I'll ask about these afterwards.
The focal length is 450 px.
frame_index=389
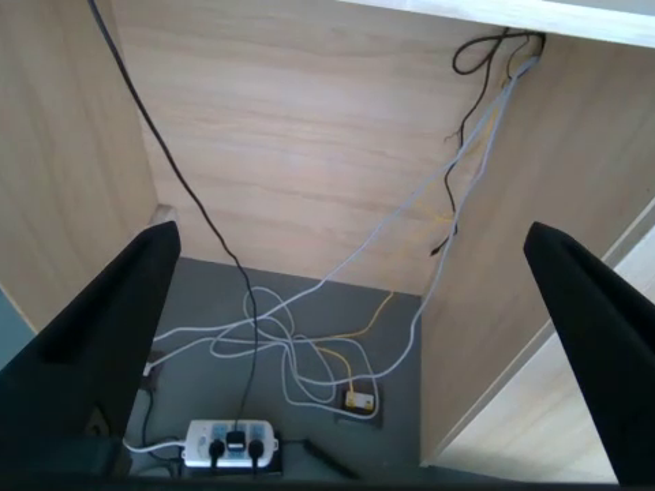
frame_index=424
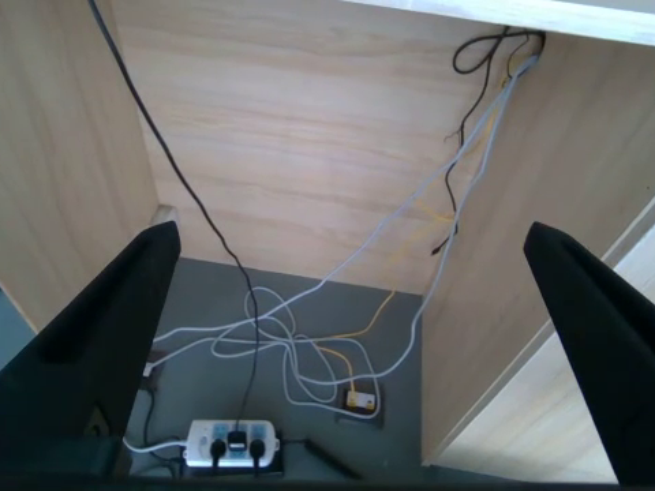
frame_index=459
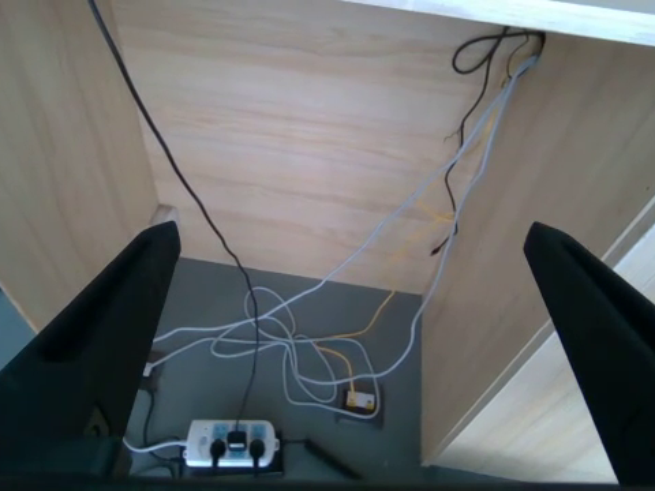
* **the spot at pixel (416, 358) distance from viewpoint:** 107.9 cm
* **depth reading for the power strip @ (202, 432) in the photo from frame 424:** 85.5 cm
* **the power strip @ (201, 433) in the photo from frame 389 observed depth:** 85.1 cm
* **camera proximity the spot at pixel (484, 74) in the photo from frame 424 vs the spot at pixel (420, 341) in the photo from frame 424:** the spot at pixel (484, 74) in the photo from frame 424
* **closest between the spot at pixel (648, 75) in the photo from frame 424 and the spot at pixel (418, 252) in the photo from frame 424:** the spot at pixel (648, 75) in the photo from frame 424
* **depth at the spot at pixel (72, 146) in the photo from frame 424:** 80.4 cm
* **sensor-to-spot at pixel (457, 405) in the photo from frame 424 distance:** 81.6 cm
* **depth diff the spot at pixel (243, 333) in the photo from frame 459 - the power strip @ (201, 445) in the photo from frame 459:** 23.5 cm
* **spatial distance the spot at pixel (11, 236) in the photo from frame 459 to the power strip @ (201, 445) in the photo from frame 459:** 51.2 cm
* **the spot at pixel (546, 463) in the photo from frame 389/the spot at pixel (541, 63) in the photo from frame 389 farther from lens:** the spot at pixel (546, 463) in the photo from frame 389
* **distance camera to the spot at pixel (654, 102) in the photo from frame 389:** 43.3 cm
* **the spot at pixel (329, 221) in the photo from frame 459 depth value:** 103.8 cm
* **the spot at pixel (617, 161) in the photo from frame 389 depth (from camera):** 47.6 cm
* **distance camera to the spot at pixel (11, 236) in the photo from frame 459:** 77.0 cm
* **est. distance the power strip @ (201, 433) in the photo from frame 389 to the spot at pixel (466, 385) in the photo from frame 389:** 50.8 cm
